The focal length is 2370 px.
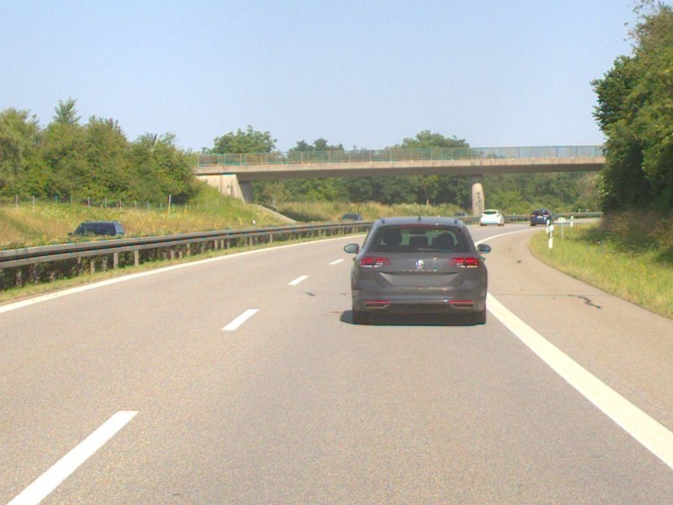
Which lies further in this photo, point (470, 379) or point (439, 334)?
point (439, 334)

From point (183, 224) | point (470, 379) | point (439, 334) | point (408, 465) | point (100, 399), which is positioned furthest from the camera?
point (183, 224)

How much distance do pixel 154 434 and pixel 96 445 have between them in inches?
33.5

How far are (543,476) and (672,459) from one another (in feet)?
4.13

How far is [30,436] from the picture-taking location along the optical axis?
15.6 meters

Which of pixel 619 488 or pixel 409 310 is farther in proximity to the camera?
pixel 409 310

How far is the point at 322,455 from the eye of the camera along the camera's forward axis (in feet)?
47.5

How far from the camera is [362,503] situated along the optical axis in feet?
40.3

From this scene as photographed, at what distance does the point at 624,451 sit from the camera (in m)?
15.0

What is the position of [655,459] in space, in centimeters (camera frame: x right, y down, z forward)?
(196, 126, 1458)

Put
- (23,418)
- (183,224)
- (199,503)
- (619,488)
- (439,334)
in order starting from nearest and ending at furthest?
1. (199,503)
2. (619,488)
3. (23,418)
4. (439,334)
5. (183,224)

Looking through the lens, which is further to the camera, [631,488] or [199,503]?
[631,488]

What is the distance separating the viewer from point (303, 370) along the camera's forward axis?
71.1 ft

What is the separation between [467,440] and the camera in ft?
50.7

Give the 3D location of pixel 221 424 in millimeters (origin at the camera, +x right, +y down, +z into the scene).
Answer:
(-791, 1183, 16438)

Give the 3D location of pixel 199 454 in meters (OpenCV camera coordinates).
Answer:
(-0.83, 1.22, 14.48)

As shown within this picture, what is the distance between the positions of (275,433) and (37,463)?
240cm

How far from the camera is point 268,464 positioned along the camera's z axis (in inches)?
552

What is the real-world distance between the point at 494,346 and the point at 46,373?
643cm

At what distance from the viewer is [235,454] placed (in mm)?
14472

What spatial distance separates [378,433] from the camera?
16.0 meters

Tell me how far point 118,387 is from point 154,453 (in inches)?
191

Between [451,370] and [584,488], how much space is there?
889cm
